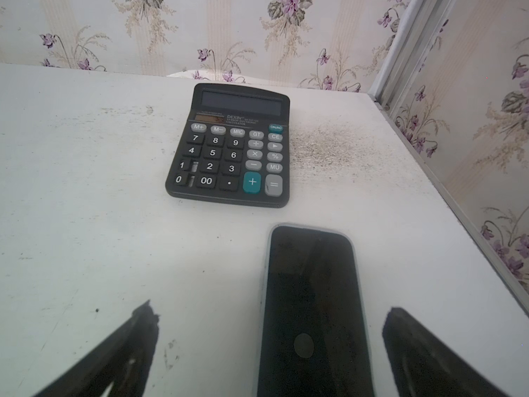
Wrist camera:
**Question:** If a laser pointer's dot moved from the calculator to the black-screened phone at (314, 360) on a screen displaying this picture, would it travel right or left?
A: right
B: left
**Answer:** A

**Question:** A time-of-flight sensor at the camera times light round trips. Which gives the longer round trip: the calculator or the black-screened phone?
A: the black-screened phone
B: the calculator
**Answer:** B

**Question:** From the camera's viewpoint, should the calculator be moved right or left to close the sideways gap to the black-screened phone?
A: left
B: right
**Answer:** B

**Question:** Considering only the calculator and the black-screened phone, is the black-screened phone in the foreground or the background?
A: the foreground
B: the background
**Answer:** A

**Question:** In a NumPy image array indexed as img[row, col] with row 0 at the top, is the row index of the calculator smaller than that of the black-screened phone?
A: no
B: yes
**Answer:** B

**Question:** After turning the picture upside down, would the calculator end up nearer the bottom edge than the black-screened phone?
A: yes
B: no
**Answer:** A

